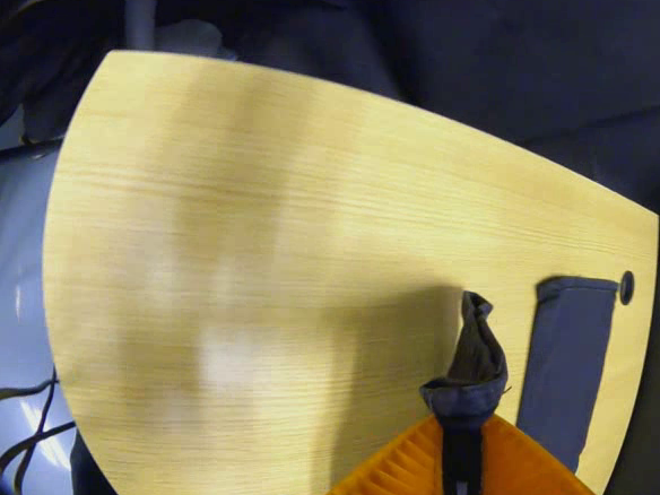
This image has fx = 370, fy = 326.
What is the true 3D distance from the light wooden table near (257, 285) to point (292, 130)? 108 millimeters
What's the depth of the light wooden table near (257, 285) in this frame? 216 millimeters
How far is point (326, 363) from where the picture was taken? 232 millimeters
Which is further off, point (271, 364) or point (362, 18)? Point (362, 18)
